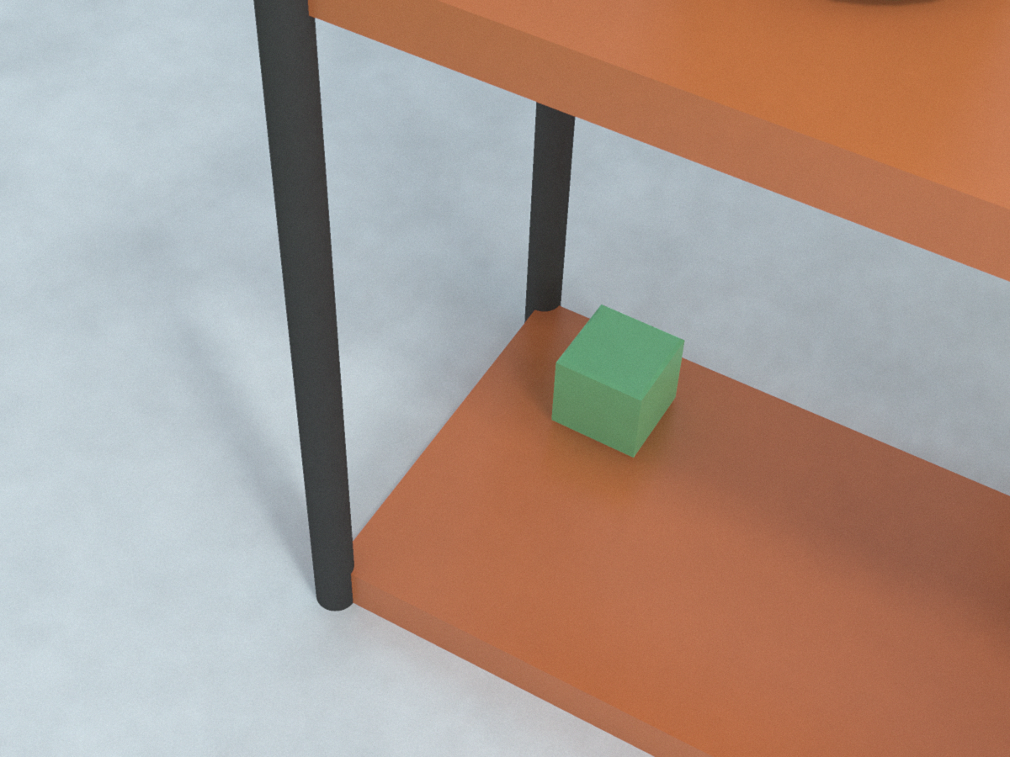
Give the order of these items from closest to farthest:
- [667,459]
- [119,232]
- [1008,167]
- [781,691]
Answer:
[1008,167] < [781,691] < [667,459] < [119,232]

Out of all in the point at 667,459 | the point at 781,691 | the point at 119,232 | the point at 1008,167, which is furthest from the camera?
the point at 119,232

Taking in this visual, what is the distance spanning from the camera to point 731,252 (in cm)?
70.8

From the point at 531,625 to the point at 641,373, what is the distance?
0.101m

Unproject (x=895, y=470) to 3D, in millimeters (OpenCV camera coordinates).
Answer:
(146, 34, 606)

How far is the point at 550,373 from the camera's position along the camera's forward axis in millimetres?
633

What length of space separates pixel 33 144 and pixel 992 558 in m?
0.457

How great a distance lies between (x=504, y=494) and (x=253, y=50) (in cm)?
31.1

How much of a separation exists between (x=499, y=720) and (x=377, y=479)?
113 mm

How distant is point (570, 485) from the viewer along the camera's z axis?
1.958 feet

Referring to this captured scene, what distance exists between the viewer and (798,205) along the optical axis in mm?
730

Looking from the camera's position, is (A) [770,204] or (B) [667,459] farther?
(A) [770,204]

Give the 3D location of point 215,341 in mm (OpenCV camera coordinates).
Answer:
(-119, -15, 665)

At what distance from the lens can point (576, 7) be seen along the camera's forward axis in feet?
1.204

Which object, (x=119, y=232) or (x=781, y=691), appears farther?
(x=119, y=232)

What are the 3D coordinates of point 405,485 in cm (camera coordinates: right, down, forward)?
(-3.7, 3.9, 59.5)

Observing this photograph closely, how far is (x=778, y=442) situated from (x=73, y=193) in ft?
1.090

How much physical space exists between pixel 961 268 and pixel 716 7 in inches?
14.59

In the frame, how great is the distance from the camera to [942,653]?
0.553m

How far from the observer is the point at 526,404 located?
2.042 feet

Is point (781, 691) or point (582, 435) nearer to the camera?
point (781, 691)

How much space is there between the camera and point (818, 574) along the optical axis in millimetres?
574

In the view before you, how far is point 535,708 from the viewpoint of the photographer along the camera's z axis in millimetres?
555
